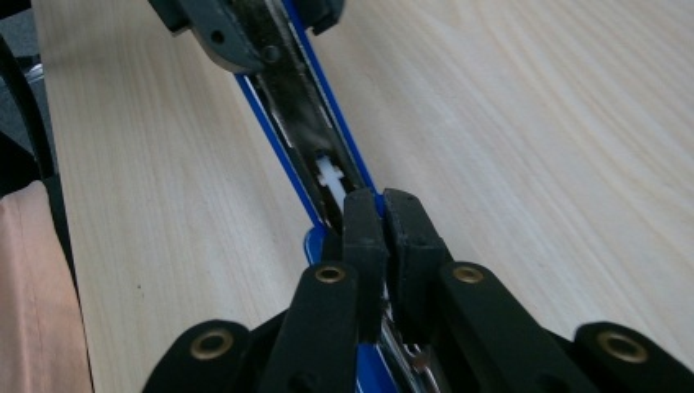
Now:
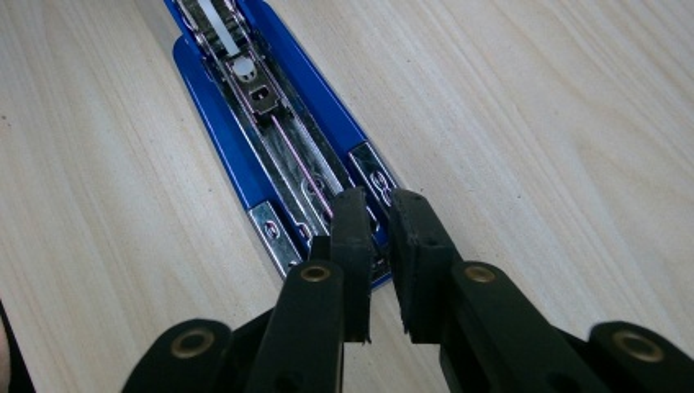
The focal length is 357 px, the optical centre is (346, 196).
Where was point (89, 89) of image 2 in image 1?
[216, 264]
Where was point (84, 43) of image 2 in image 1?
[216, 216]
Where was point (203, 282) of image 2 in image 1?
out of view
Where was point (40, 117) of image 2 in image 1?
[169, 288]
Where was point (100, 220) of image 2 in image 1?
out of view
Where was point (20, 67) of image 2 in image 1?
[158, 236]
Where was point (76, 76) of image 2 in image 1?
[205, 249]
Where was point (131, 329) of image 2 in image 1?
out of view
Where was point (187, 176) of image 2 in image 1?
hidden
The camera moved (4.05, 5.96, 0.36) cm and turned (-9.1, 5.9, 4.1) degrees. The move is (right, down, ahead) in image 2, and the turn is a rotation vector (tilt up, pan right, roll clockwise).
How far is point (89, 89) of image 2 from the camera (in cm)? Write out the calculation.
Match in image 1: (216, 264)
Lens distortion: small
Corrected for the turn = (216, 264) rotated by (9.1, -5.9, -4.1) degrees = (179, 219)
Shift in y = 219 - 89 = 130 px
Pixels from centre = 219 - 196 = 23 px
Depth = (focal length * move down - pixels from centre * move ahead) / shift = (357 * 5.96 - 23 * 0.36) / 130 = (2127.72 - 8.28) / 130 = 2119.44 / 130 = 16.3 cm
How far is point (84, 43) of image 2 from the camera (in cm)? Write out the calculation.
Match in image 1: (216, 216)
Lens distortion: small
Corrected for the turn = (216, 216) rotated by (9.1, -5.9, -4.1) degrees = (172, 170)
Shift in y = 170 - 43 = 127 px
Pixels from centre = 170 - 196 = -26 px
Depth = (focal length * move down - pixels from centre * move ahead) / shift = (357 * 5.96 - (-26) * 0.36) / 127 = (2127.72 - (-9.36)) / 127 = 2137.08 / 127 = 16.8 cm
